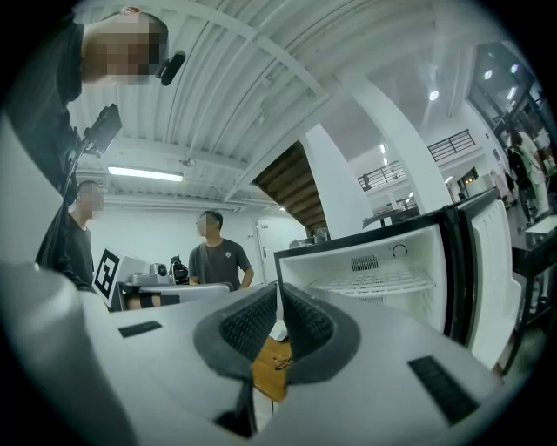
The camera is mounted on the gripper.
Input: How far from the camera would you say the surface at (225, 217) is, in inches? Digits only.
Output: 137.5
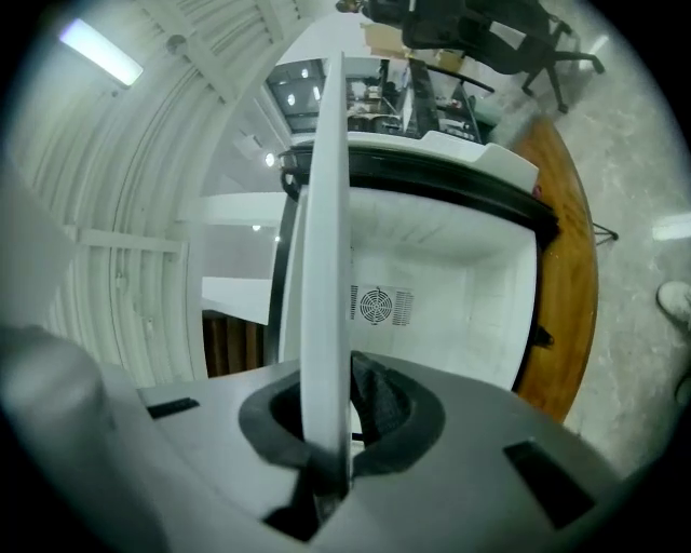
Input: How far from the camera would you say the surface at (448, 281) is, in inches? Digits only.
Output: 15.9
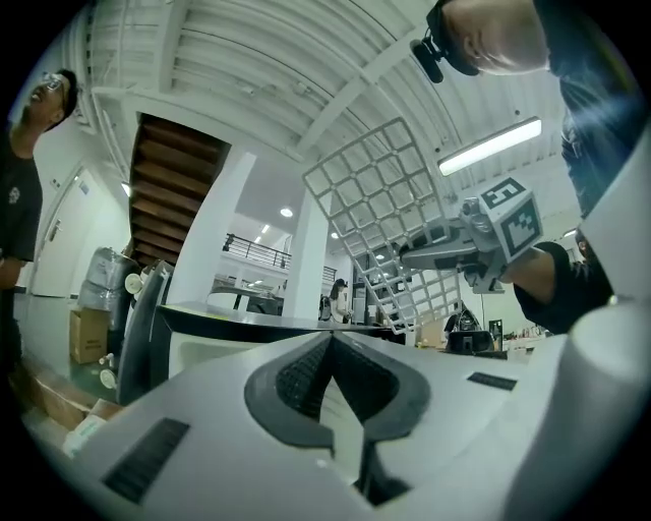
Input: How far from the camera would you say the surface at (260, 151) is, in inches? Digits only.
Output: 50.9
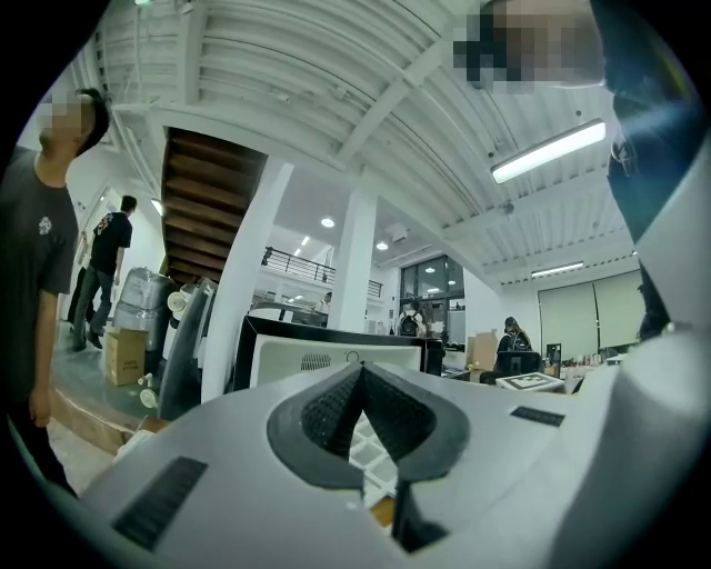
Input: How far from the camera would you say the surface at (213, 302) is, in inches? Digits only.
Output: 36.6
